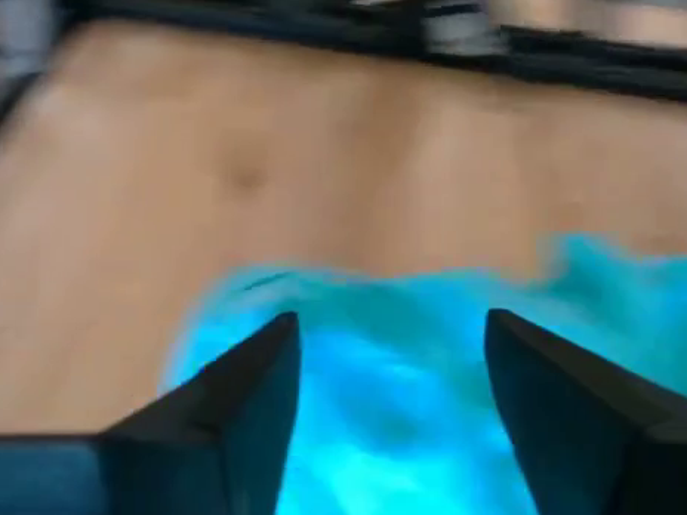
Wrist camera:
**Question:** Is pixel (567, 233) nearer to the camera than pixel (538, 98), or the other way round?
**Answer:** pixel (567, 233)

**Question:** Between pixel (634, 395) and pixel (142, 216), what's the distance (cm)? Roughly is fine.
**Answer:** 38 centimetres

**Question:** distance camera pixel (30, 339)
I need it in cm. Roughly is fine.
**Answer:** 32 centimetres

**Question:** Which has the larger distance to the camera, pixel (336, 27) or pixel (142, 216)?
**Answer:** pixel (336, 27)

